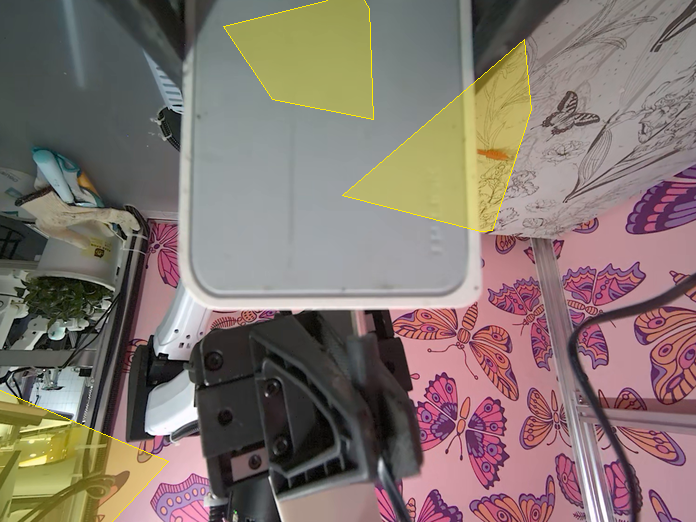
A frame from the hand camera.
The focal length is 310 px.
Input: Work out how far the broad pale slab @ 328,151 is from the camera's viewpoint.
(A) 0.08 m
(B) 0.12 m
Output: (A) 0.08 m
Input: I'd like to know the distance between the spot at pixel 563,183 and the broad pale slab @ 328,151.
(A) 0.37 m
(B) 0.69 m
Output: (B) 0.69 m
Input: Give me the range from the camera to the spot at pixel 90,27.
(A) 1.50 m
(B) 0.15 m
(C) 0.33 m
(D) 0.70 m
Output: (C) 0.33 m
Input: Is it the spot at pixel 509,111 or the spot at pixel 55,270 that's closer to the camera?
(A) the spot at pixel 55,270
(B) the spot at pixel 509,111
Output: (B) the spot at pixel 509,111
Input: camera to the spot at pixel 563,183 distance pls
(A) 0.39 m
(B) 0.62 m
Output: (B) 0.62 m
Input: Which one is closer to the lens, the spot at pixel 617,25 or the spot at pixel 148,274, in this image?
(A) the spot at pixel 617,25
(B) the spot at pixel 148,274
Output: (A) the spot at pixel 617,25
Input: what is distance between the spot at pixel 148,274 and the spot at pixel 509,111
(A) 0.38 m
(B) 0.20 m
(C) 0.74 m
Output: (C) 0.74 m
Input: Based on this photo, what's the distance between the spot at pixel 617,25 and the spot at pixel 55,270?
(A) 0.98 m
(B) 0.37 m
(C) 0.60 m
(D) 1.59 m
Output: (A) 0.98 m
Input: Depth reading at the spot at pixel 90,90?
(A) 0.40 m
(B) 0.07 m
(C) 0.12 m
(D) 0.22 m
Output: (A) 0.40 m
